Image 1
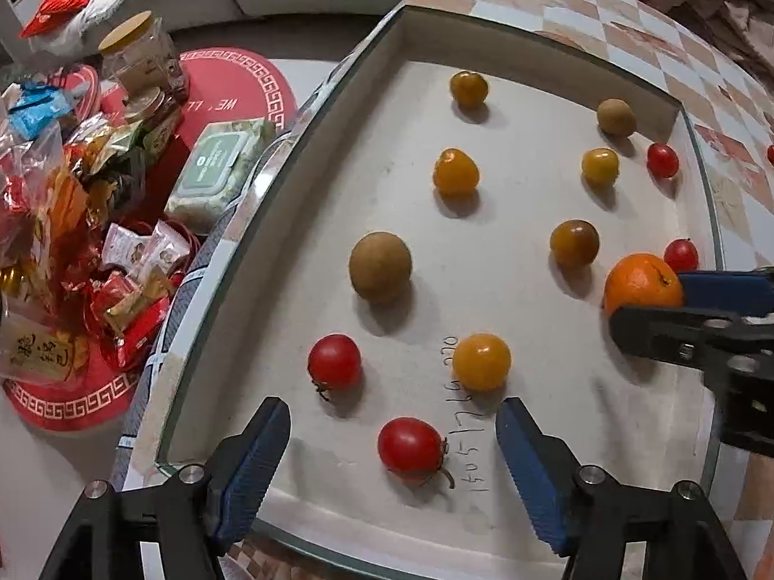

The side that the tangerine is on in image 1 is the right.
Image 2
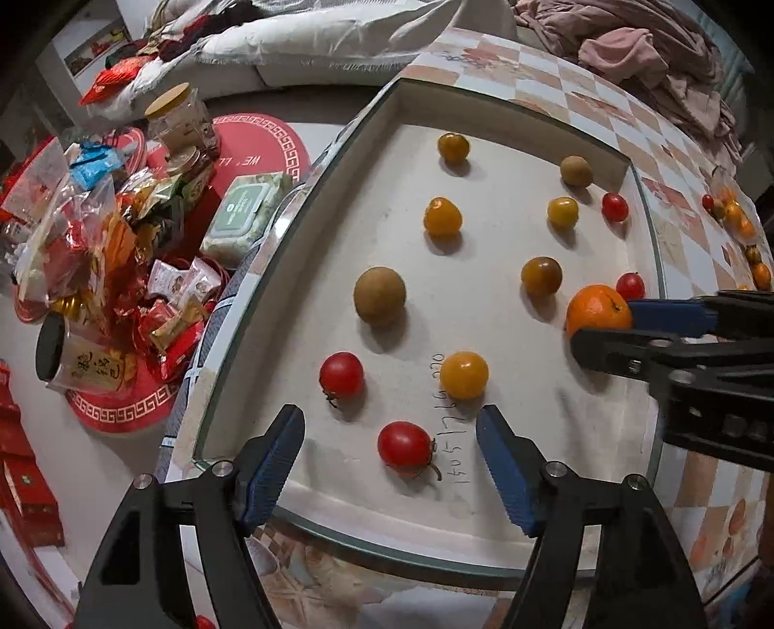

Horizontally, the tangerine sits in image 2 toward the right.
